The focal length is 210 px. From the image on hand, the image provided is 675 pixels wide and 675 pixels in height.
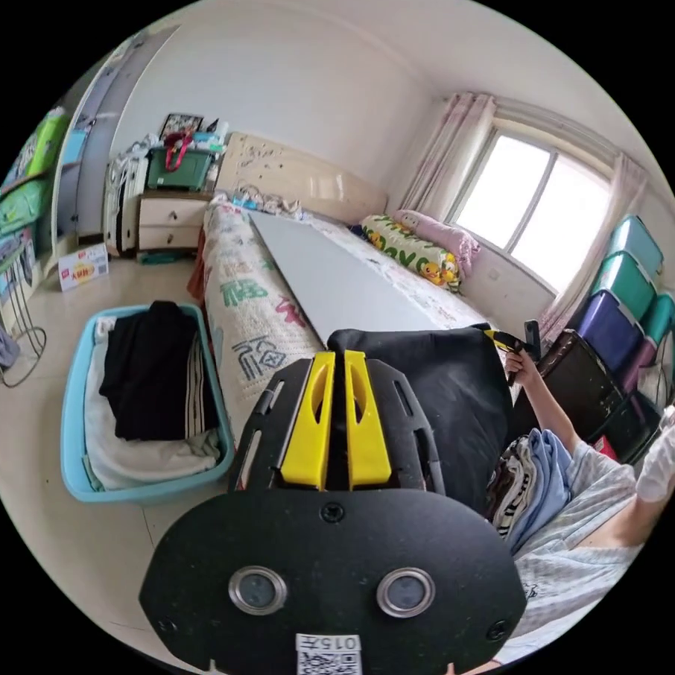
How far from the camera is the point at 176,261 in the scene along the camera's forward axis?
1502 mm

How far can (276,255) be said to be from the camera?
0.707 meters

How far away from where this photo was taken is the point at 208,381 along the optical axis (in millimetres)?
526

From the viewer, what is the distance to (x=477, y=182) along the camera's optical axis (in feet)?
6.380

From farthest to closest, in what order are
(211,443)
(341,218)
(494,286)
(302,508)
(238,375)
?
(341,218), (494,286), (211,443), (238,375), (302,508)

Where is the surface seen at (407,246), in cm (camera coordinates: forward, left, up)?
(188.6, -68.2, 89.3)

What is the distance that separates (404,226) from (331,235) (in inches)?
40.86

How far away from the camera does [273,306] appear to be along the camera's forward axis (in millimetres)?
463

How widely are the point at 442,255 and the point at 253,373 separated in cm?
194.8

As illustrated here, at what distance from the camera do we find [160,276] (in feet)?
4.259

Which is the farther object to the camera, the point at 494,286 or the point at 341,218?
the point at 341,218

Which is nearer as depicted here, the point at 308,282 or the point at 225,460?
the point at 225,460

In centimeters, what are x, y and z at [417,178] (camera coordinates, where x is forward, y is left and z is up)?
(229.7, -110.4, 221.8)

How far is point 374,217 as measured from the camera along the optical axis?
2.240 metres

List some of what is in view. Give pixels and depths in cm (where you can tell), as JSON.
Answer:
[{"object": "black short sleeve", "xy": [454, 401]}, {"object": "bed", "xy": [253, 311], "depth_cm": 42.2}, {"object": "long grey board", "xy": [328, 281], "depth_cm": 67.2}, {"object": "window", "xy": [529, 214]}, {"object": "blue basket", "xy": [74, 460]}]

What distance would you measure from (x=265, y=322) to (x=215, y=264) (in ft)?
1.286

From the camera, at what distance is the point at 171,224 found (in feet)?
4.156

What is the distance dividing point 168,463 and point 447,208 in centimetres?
325.5
